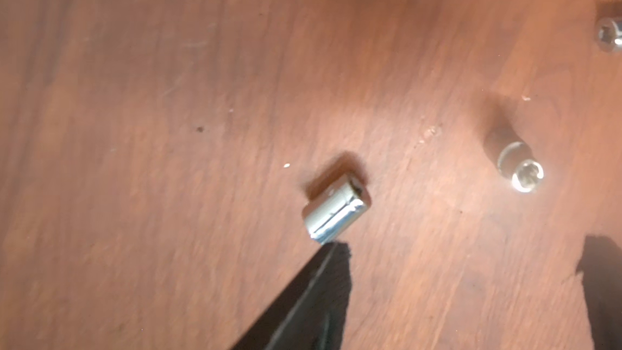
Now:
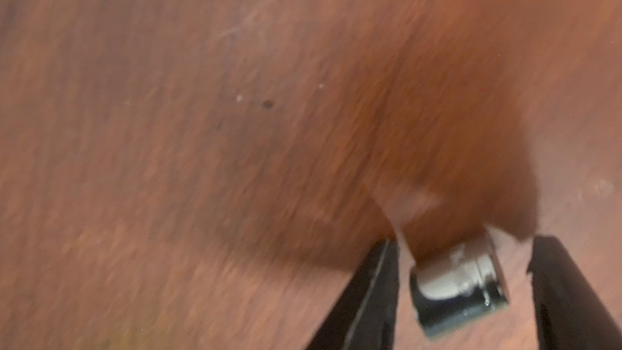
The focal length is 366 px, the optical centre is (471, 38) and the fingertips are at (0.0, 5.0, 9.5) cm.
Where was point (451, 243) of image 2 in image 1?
[327, 184]
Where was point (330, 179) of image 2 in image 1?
[251, 167]
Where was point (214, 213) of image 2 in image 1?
[180, 210]
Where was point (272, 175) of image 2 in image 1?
[213, 174]
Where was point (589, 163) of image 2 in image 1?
[418, 117]
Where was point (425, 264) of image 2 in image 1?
[313, 201]
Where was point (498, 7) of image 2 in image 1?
[327, 37]
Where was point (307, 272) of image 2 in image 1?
[251, 236]
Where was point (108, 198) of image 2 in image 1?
[109, 216]
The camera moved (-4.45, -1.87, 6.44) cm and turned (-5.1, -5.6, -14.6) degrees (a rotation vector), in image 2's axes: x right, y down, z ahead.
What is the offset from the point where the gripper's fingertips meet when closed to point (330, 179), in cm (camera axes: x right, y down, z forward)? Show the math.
Same point in image 1: (251, 167)
Lens distortion: small
Without the rotation = (251, 167) rotated by (5.1, 5.6, 14.6) degrees = (281, 76)
Shift in y = 76 - 179 = -103 px
Pixels from centre = 76 - 38 = 38 px
Depth = (focal length · move down - pixels from centre · move ahead) / shift = (366 · (-1.87) - 38 · 6.44) / (-103) = (-684.42 - 244.72) / (-103) = -929.14 / (-103) = 9.0 cm
Right of the camera ≈ -3.5 cm
Down from the camera ≈ 3.2 cm
Offset = (right, down, depth) - fingertips = (-3.5, 3.2, 9.0) - (0.0, 5.0, 9.5) = (-3.5, -1.8, -0.5) cm
Between the fingers? no
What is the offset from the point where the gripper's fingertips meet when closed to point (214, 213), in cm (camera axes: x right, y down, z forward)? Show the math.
Same point in image 1: (180, 210)
Lens distortion: small
Without the rotation = (180, 210) rotated by (5.1, 5.6, 14.6) degrees = (215, 96)
Shift in y = 96 - 213 = -117 px
Pixels from centre = 96 - 38 = 58 px
Depth = (focal length · move down - pixels from centre · move ahead) / shift = (366 · (-1.87) - 58 · 6.44) / (-117) = (-684.42 - 373.52) / (-117) = -1057.94 / (-117) = 9.0 cm
Right of the camera ≈ -6.4 cm
Down from the camera ≈ 4.1 cm
Offset = (right, down, depth) - fingertips = (-6.4, 4.1, 9.0) - (0.0, 5.0, 9.5) = (-6.4, -0.9, -0.5) cm
Between the fingers? no
